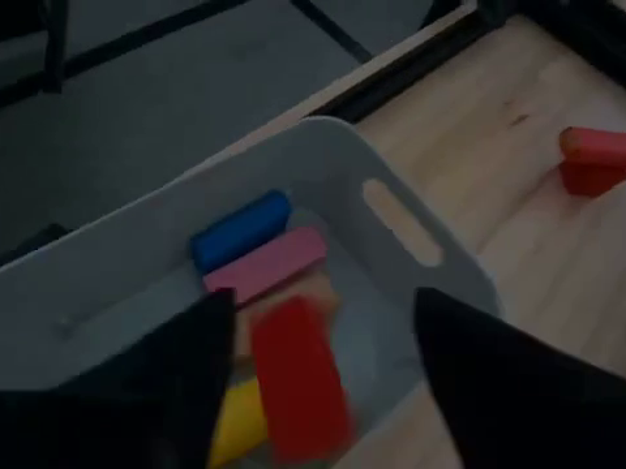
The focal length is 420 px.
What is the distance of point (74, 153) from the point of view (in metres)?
1.203

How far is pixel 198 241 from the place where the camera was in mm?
226

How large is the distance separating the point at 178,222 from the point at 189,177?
3.1 cm

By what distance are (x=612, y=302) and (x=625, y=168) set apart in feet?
0.332

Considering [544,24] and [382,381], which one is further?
[544,24]

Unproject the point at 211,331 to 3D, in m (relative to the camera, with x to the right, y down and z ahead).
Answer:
(-0.020, 0.019, 0.081)

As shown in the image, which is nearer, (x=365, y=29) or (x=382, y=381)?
(x=382, y=381)

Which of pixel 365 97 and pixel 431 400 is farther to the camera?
pixel 365 97

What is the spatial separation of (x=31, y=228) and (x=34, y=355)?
1095 mm

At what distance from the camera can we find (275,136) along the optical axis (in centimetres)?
20.7

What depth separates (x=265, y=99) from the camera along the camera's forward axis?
144.0cm

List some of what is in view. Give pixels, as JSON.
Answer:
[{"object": "red block", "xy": [299, 378]}]

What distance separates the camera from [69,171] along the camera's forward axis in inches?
46.10

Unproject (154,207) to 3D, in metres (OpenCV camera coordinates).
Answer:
(-0.071, -0.012, 0.185)

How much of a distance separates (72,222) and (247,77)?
75.8cm

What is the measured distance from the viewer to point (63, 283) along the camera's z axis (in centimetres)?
18.0

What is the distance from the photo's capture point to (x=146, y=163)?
48.55 inches

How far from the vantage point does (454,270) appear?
0.210 meters
